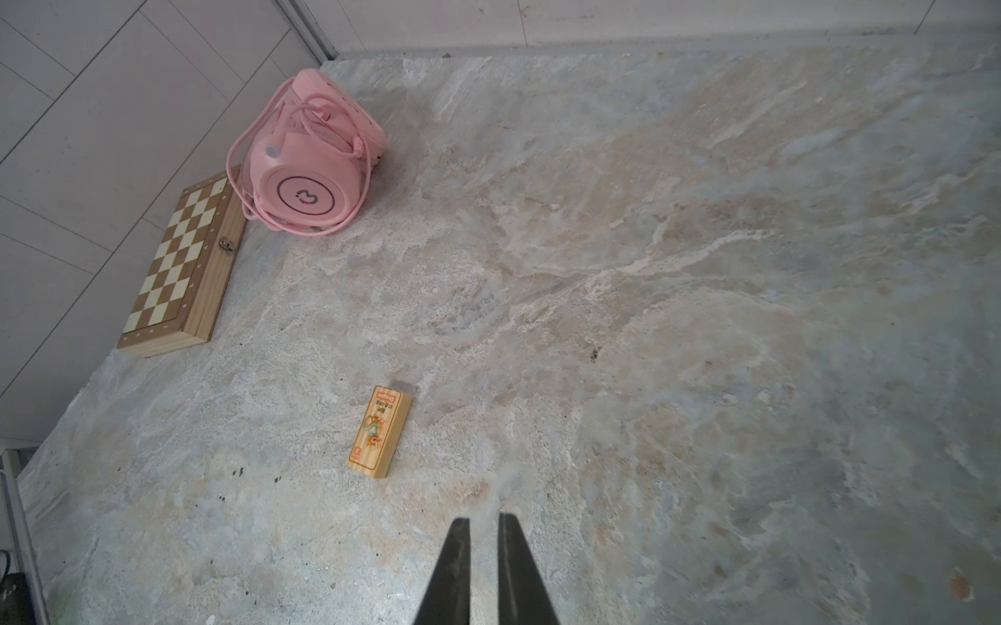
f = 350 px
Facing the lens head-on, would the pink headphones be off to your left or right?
right
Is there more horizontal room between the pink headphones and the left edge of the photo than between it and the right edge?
no
